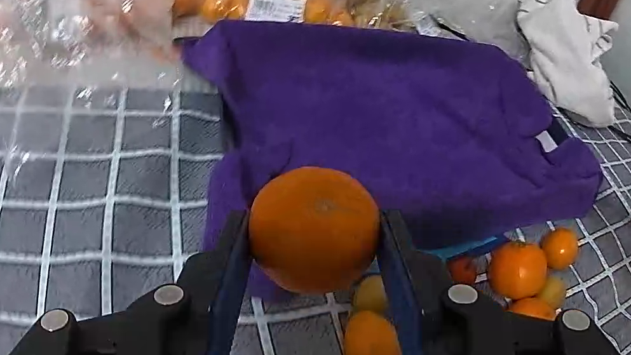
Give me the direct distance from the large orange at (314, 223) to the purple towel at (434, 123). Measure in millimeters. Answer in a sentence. distance from the large orange at (314, 223) to the purple towel at (434, 123) is roughly 268 millimetres
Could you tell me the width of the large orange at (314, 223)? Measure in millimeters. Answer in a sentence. A grasp on the large orange at (314, 223) requires a jaw opening of about 37 millimetres.
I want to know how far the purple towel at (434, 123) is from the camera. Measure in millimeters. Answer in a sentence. The camera sees the purple towel at (434, 123) at a depth of 348 millimetres.
